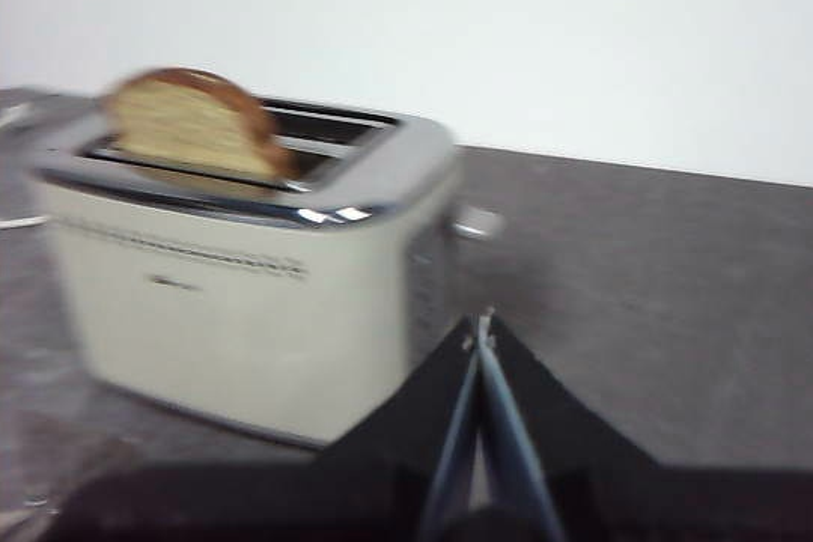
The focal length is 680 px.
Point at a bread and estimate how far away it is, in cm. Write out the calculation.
Pixel: (190, 127)
Opposite edges: (105, 104), (275, 133)
Apparent size = sqrt((275 - 105)^2 + (133 - 104)^2) = 172 px
Physical size: about 10.4 cm
Depth = focal length * physical size / apparent size = 680 * 10.4 / 172 = 41.1 cm
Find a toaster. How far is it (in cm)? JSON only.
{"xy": [241, 279], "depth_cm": 37.5}
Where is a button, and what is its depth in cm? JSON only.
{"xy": [478, 225], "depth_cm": 43.1}
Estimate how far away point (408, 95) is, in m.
0.889
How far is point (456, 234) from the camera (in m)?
0.434
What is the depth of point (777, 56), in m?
0.727
